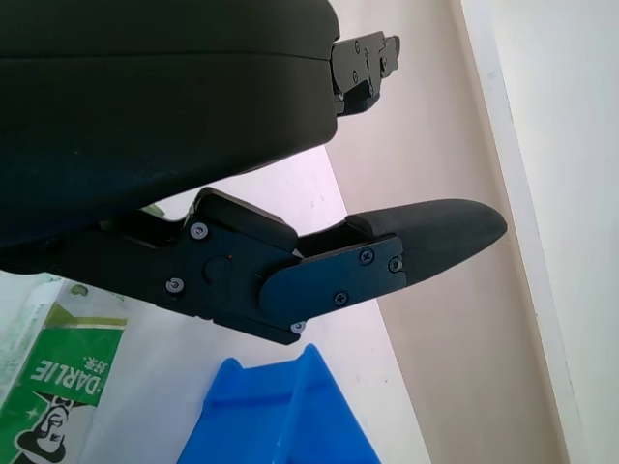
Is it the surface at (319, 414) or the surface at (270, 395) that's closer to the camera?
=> the surface at (270, 395)
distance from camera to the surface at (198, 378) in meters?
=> 0.227 m
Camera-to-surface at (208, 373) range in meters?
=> 0.234 m
